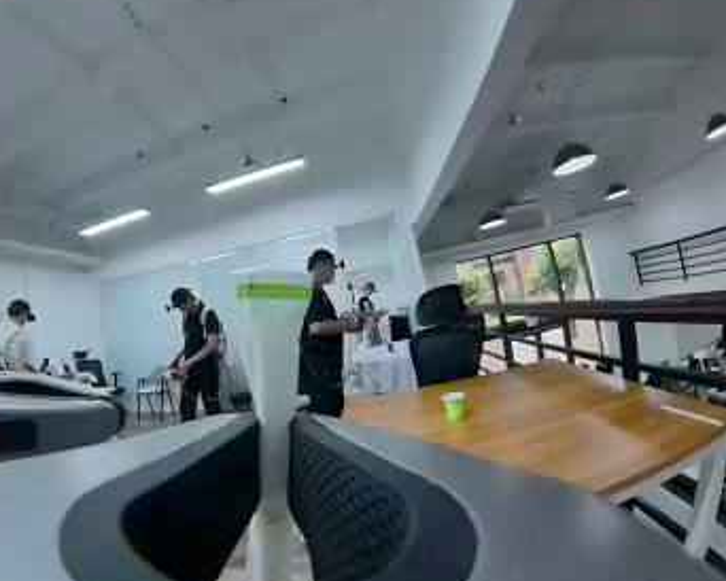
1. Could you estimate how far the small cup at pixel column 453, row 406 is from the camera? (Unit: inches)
Approximately 42.8 in
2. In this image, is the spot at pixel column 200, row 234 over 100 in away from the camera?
Yes
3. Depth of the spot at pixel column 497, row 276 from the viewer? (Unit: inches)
Approximately 280.5 in
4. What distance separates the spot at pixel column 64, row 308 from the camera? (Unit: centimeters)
Approximately 397.4 cm
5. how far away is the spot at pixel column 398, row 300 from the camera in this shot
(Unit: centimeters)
Approximately 473.0 cm
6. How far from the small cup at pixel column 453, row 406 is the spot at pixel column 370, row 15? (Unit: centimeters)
Approximately 331.9 cm
